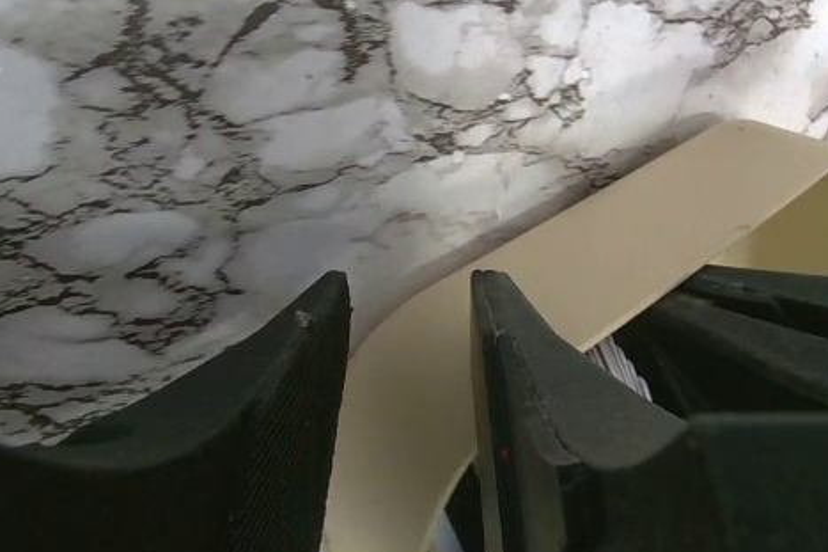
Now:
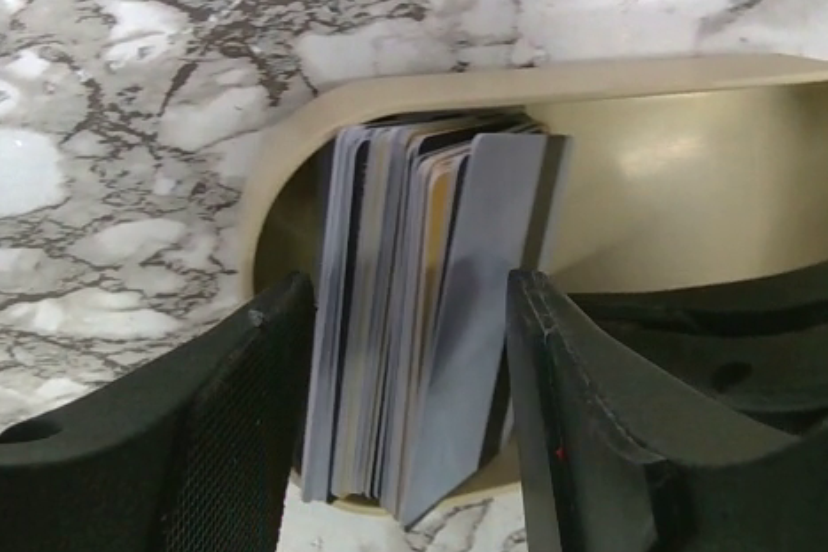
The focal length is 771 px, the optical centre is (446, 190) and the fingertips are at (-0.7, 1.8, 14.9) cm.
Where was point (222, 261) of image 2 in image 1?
[230, 277]
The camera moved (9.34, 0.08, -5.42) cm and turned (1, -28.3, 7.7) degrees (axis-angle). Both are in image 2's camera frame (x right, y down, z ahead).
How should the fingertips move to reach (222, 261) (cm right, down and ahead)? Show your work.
Same point in image 1: (230, 277)
Lens distortion: small
With the camera's turn undone = (230, 277) rotated by (-1, 28.3, -7.7) degrees = (632, 292)
Parallax in x = 632 - 222 = 410 px
Pixels from centre = 632 - 446 = 186 px
Depth = (focal length * move right - pixels from centre * move ahead) / parallax = (771 * 9.34 - 186 * (-5.42)) / 410 = (7201.14 - (-1008.12)) / 410 = 8209.26 / 410 = 20.0 cm
Right of the camera = (x - centre x) * depth / focal length = (222 - 446) * 20.0 / 771 = -5.8 cm
Down from the camera = (y - centre y) * depth / focal length = (261 - 190) * 20.0 / 771 = 1.8 cm
Offset = (right, down, depth) - fingertips = (-5.8, 1.8, 20.0) - (-0.7, 1.8, 14.9) = (-5.1, 0.0, 5.1) cm
Between the fingers? no
